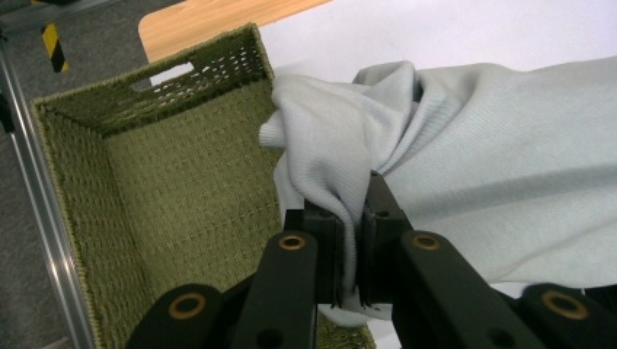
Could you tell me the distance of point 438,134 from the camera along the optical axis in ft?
0.469

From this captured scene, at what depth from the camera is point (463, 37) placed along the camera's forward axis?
0.467m

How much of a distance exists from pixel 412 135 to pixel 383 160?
18mm

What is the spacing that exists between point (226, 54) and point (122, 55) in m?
0.967

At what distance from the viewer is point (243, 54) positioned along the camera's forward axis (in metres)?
0.389

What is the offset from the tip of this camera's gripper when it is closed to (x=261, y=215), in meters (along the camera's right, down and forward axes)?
(-0.073, 0.050, 0.313)

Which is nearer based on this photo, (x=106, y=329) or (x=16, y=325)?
(x=106, y=329)

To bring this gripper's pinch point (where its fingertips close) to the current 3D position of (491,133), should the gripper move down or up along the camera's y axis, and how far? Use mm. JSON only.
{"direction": "up", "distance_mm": 25}

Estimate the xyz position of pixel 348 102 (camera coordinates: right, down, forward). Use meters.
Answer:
(0.018, -0.030, 0.134)

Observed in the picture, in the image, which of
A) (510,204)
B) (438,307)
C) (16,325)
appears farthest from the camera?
(16,325)

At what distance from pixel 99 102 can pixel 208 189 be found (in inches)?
6.54

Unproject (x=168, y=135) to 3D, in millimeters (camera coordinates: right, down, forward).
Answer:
(-194, -53, 439)

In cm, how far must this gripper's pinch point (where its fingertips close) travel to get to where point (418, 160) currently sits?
5.2

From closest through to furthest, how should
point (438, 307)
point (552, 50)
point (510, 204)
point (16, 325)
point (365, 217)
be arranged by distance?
point (438, 307)
point (365, 217)
point (510, 204)
point (552, 50)
point (16, 325)

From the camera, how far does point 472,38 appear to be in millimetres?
467

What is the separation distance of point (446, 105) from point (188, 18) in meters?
0.467

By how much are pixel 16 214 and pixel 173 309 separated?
55.80 inches

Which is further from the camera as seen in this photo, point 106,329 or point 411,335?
point 106,329

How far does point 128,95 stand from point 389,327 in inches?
17.44

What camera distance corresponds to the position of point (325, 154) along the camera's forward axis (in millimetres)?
88

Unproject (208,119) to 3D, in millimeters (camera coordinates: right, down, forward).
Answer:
(-138, -76, 442)

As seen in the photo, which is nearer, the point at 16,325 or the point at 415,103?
the point at 415,103

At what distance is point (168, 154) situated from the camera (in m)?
0.436

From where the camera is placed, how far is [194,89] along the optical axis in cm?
41.1

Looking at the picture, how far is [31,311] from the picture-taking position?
104.5cm

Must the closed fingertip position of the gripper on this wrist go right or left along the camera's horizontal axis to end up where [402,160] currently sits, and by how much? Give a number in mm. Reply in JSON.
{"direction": "right", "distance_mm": 34}

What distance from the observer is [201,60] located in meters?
0.367
